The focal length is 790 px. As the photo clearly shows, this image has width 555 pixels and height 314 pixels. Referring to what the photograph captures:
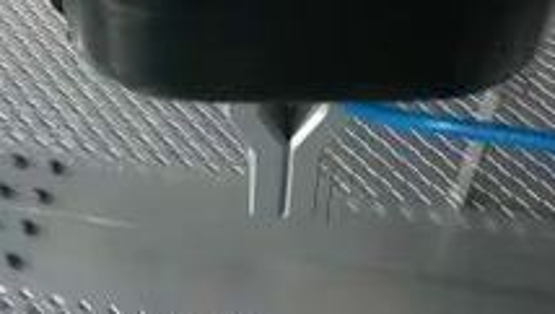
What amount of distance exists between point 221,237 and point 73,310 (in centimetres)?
11.5

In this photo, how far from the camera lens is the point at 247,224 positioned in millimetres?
570

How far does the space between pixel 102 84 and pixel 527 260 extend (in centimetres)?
36.7

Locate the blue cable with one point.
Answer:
(543, 144)

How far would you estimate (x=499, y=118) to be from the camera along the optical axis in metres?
0.663

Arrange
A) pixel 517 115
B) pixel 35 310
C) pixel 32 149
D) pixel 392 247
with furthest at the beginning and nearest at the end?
1. pixel 517 115
2. pixel 32 149
3. pixel 392 247
4. pixel 35 310

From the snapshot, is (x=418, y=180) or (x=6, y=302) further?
(x=418, y=180)

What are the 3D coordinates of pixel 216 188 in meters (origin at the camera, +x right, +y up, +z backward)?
(-0.046, -0.024, -0.592)

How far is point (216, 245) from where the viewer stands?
21.82 inches

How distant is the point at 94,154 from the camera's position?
609mm

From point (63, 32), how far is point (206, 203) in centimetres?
24.6

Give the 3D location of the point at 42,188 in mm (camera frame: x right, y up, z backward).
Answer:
(-176, -23, -581)

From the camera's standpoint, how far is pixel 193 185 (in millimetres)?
594

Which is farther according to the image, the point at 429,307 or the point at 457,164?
the point at 457,164

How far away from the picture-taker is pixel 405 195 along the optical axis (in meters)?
0.598

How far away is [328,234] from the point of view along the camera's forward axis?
0.568 m

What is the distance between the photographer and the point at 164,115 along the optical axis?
645 millimetres

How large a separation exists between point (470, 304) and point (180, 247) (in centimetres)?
20.0
